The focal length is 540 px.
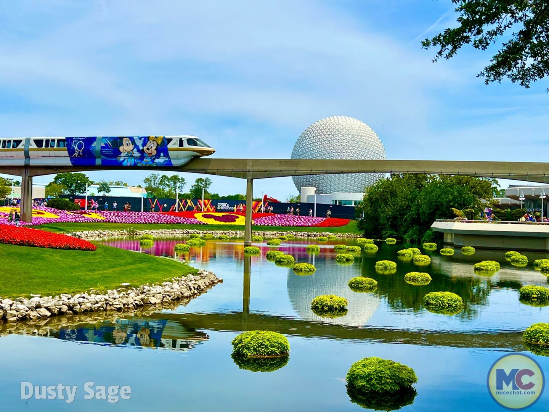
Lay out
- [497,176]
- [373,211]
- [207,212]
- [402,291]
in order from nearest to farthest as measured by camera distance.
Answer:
[402,291]
[497,176]
[373,211]
[207,212]

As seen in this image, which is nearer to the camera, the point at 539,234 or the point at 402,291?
the point at 402,291

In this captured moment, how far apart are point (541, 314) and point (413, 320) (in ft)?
15.2

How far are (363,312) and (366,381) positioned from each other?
271 inches

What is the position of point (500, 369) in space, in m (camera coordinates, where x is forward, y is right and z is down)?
(10.93, 4.59, 3.30)

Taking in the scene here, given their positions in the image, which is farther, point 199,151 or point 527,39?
point 199,151

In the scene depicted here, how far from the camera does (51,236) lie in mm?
22672

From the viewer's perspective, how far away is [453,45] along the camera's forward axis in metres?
10.7

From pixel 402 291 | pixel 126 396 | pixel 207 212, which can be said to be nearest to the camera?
pixel 126 396

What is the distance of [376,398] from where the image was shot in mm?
9438

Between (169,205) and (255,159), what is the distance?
36.4 metres

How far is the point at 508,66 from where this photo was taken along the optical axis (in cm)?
1112

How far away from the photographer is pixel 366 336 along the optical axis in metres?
13.4

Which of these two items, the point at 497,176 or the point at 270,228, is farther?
the point at 270,228

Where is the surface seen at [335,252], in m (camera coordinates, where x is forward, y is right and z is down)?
(38.94, 4.39, 3.37)

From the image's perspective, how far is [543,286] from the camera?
22781mm

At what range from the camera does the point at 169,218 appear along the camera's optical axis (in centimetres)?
6762

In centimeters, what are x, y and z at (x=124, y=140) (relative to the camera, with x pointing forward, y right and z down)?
(4319, -1204, -527)

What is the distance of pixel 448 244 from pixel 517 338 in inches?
1477

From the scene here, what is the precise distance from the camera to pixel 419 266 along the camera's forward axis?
31.0 meters

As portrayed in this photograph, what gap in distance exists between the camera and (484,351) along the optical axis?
12180mm

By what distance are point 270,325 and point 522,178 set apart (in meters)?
31.6

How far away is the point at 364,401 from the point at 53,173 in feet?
143
